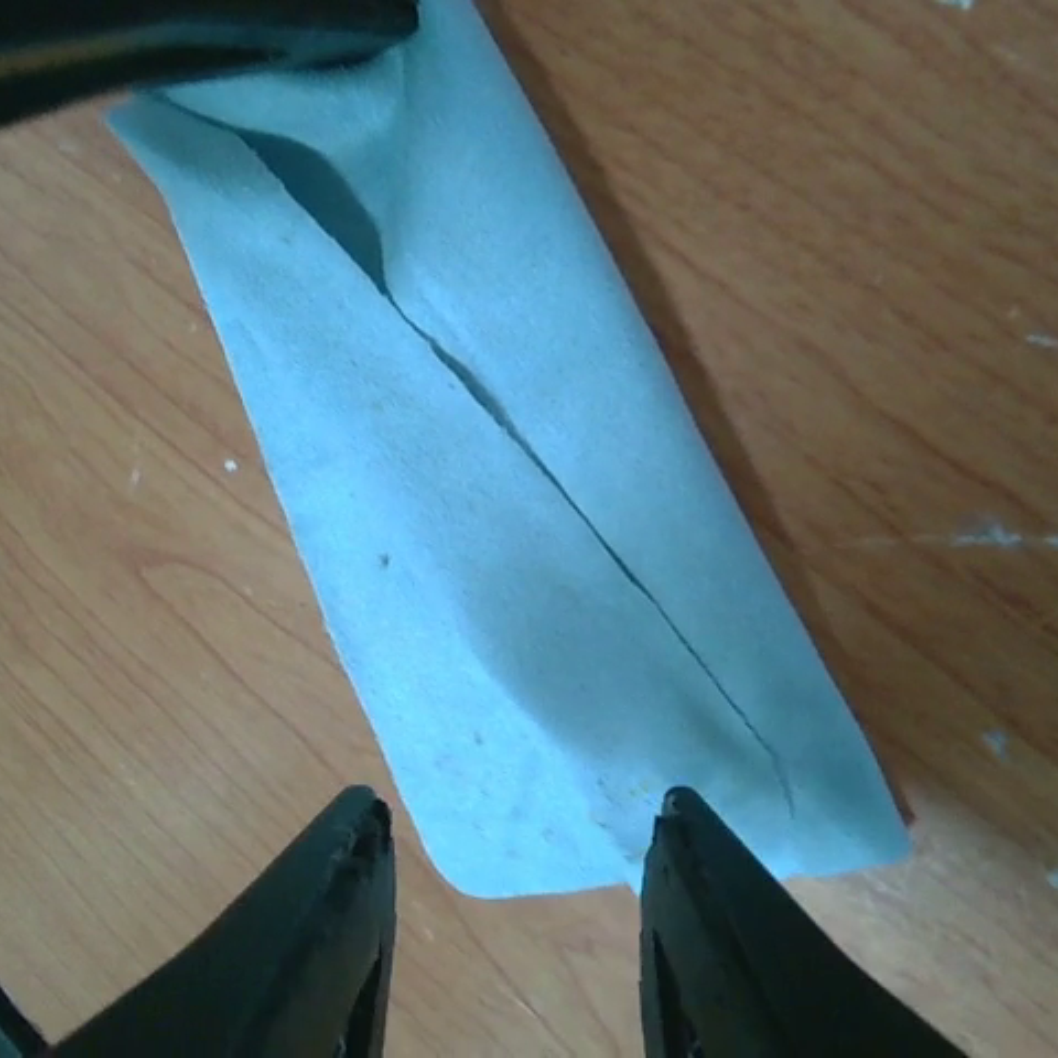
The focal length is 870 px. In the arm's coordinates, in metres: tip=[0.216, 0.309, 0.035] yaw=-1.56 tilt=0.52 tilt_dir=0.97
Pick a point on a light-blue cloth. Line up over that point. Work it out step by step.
Light-blue cloth: pixel (567, 633)
Spot straight below the gripper: (597, 731)
Gap right in the picture ≈ -0.005 m
Gap up in the picture ≈ 0.013 m
Picture right, in the arm's axes = (cos(yaw), sin(yaw)) = (cos(-1.56), sin(-1.56)) = (0.011, -1.000)
Picture up, in the arm's axes = (-sin(yaw), cos(yaw)) = (1.000, 0.011)
Move = gap right × picture right + gap up × picture up = -0.005 × (0.011, -1.000) + 0.013 × (1.000, 0.011) = (0.013, 0.005) m
Target = tip + move = (0.216, 0.309) + (0.013, 0.005) = (0.229, 0.314) m
Distance to move = √(0.013² + 0.005²) = 0.014 m
Lined up already (within 0.02 m)? 0.014 < 0.02, so yes
